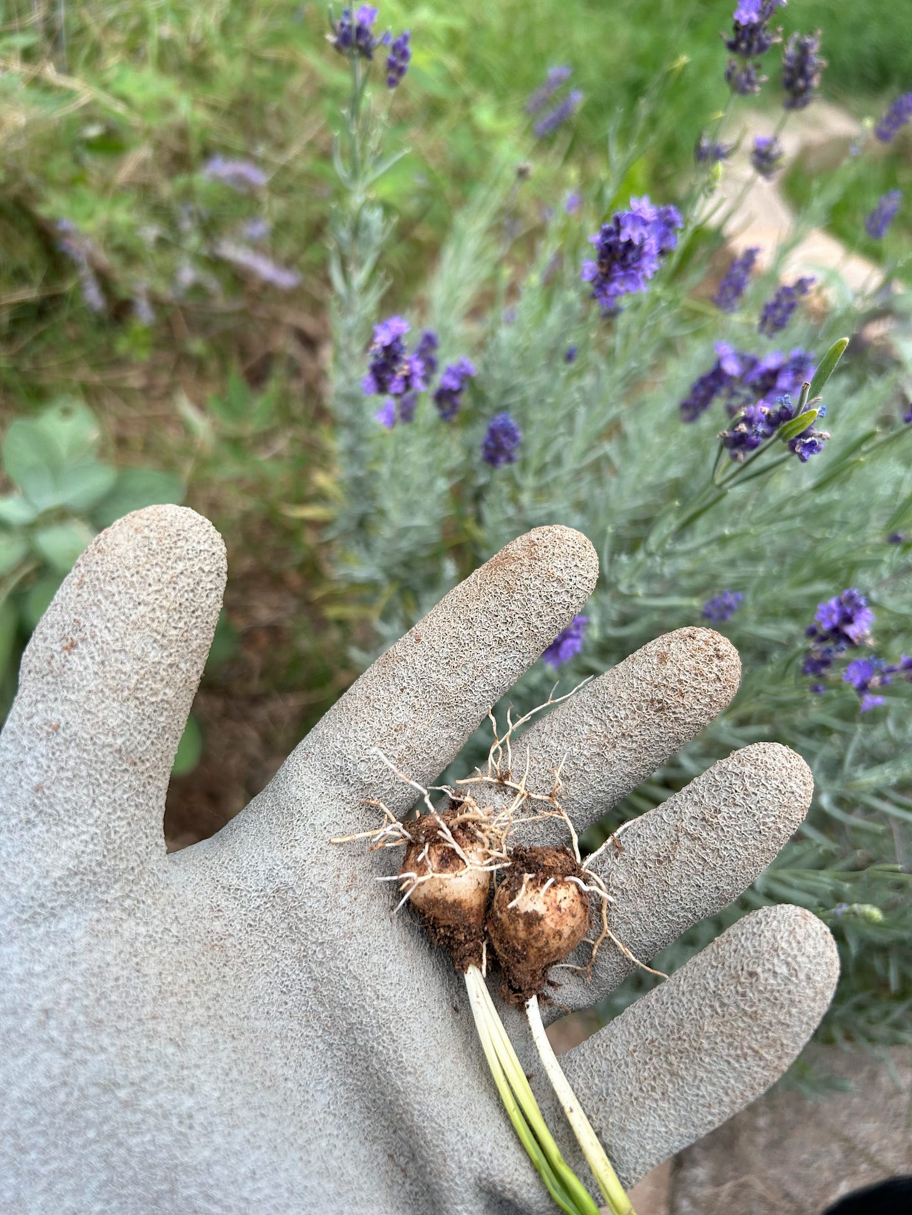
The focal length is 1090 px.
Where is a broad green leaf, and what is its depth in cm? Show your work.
Position in the image: (136, 494)
Edge pixels: (91, 512), (179, 477)
Size in pixels = √((179 - 91)² + (512 - 477)²) = 95 px
True size ≈ 3.5 cm
Depth = focal length · true size / size in pixels = 1090 · 3.5 / 95 = 40.2 cm
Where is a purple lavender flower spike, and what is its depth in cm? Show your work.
Position in the image: (630, 250)
Edge pixels: (594, 298), (664, 206)
Size in pixels = √((664 - 594)² + (298 - 206)²) = 116 px
True size ≈ 3.6 cm
Depth = focal length · true size / size in pixels = 1090 · 3.6 / 116 = 33.8 cm
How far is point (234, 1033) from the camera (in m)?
0.308
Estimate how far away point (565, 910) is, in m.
0.317
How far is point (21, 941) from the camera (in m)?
0.296
